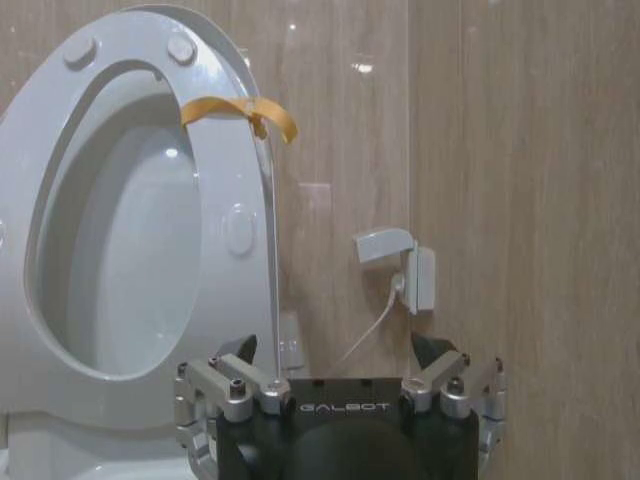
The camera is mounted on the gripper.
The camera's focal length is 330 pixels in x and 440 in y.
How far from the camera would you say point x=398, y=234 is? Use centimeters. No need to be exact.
63 cm or so.
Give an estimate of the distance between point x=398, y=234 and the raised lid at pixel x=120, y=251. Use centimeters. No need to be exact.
~47 cm
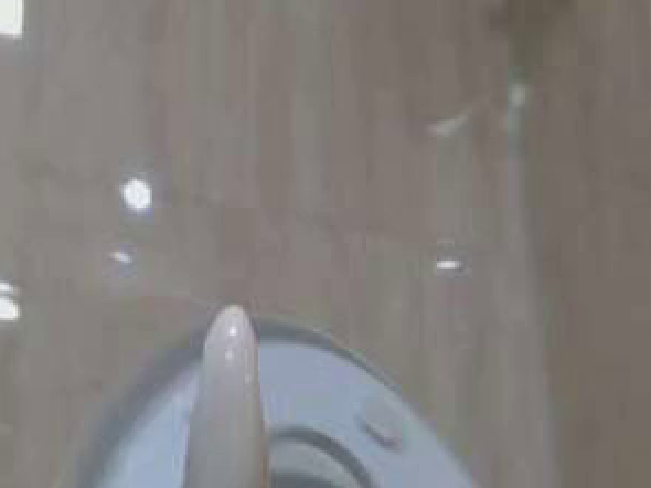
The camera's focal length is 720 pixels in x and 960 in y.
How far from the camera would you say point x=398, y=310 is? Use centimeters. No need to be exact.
97 cm or so.
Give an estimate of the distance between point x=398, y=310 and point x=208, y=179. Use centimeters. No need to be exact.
~28 cm
